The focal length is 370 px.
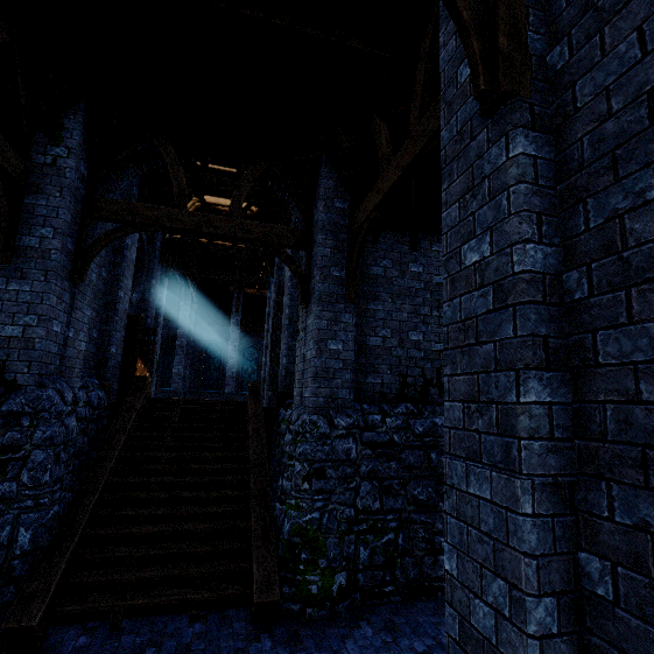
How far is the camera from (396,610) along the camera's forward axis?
6047 mm

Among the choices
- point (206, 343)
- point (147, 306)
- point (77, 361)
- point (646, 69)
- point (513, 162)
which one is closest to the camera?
point (646, 69)

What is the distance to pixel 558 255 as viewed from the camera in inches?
86.8

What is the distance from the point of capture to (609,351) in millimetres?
1869

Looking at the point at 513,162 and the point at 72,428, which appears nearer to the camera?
the point at 513,162

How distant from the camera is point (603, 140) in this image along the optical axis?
2018 mm

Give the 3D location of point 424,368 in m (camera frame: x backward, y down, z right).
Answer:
(-7.99, 0.91, 2.12)

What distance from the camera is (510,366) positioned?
2.13m

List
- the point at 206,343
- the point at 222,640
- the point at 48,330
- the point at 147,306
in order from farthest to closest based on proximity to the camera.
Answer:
the point at 206,343 → the point at 147,306 → the point at 48,330 → the point at 222,640

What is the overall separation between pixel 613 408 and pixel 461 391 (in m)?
0.89

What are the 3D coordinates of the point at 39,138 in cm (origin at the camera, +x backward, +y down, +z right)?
(-652, -323, -492)

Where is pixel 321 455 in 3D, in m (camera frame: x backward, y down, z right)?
(-6.52, 2.26, -0.10)

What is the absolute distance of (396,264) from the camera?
8.26m

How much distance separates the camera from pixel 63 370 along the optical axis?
6.87 metres

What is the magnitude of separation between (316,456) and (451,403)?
436 centimetres

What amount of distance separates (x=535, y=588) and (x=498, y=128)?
2674mm

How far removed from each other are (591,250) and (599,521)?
1407mm

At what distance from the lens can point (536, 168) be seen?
228 centimetres

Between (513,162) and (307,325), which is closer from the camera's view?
(513,162)

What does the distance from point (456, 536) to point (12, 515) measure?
20.2 ft

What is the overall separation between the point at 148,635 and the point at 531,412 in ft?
20.4

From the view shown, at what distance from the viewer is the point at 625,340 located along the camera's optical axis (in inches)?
70.7

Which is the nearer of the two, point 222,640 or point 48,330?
point 222,640
